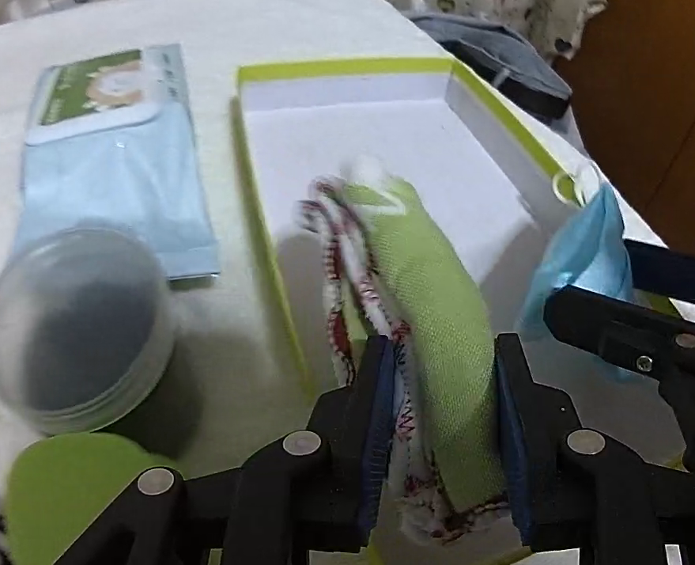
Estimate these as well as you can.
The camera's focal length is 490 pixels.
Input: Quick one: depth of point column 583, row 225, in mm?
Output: Depth: 164 millimetres.
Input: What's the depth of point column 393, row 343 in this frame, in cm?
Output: 11.2 centimetres, roughly.
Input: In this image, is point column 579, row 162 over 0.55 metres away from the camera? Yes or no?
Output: No
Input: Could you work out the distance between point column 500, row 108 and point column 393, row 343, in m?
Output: Somewhere around 0.210 metres.
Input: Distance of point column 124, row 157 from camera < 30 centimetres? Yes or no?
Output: Yes
